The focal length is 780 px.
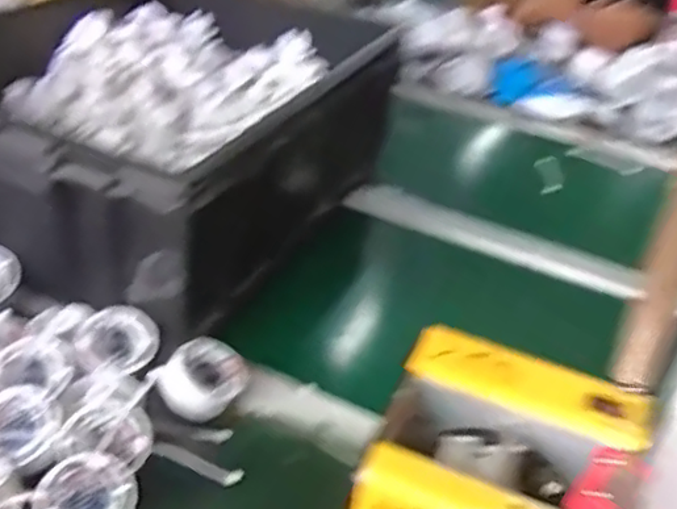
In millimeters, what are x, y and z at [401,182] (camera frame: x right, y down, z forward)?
(99, -116, 1256)

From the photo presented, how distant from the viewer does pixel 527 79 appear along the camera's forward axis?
1.248 metres

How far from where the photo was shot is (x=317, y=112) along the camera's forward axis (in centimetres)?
69.8

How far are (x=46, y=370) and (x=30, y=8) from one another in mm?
480

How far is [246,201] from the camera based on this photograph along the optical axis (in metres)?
0.626

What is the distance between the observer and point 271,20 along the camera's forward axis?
0.941 m

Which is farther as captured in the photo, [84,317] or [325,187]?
[325,187]

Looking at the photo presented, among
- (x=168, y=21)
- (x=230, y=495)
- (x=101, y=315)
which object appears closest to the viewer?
(x=230, y=495)

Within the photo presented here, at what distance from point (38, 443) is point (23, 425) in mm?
17

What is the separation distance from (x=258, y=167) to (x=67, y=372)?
214 mm

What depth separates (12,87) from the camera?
2.565 feet

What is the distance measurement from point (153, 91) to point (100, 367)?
1.163ft

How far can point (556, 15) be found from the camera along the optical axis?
144.3cm

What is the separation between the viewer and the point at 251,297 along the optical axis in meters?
0.720

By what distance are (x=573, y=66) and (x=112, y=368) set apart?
3.166 ft

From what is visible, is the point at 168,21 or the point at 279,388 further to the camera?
the point at 168,21

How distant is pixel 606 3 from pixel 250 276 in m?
1.095

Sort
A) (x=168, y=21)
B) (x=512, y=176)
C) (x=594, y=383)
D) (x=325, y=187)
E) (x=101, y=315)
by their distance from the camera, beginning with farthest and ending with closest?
(x=512, y=176) → (x=168, y=21) → (x=325, y=187) → (x=101, y=315) → (x=594, y=383)

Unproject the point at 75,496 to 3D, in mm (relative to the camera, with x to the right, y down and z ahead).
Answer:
(-160, 147, 462)

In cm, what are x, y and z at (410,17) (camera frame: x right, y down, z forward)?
(11.3, -38.0, 125.9)

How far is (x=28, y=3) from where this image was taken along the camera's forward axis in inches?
32.94

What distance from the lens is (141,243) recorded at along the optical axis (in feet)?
1.864

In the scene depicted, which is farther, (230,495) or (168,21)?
(168,21)
